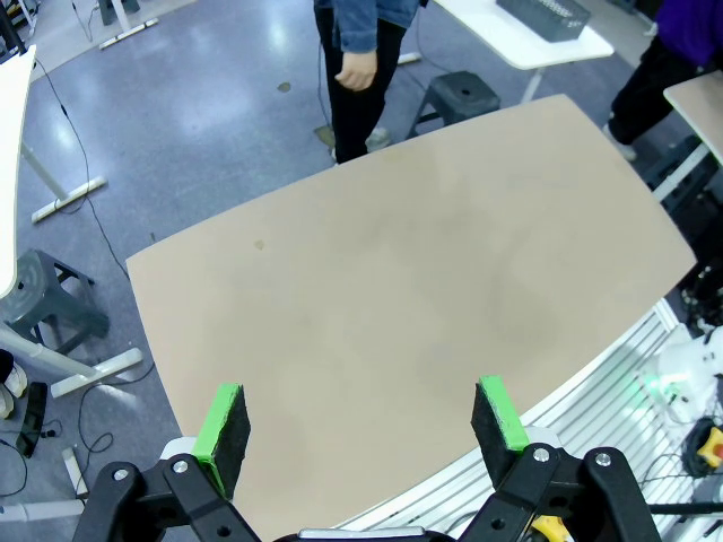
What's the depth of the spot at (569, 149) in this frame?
0.91 m.
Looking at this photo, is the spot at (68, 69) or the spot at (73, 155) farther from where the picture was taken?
The spot at (68, 69).
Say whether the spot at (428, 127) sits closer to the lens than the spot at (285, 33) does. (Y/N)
Y.
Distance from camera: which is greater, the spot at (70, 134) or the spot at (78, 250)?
The spot at (70, 134).
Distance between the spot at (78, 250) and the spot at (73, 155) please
0.70 m.
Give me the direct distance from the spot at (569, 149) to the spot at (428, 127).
1.26 m.
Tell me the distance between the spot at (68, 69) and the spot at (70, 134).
0.87 m.
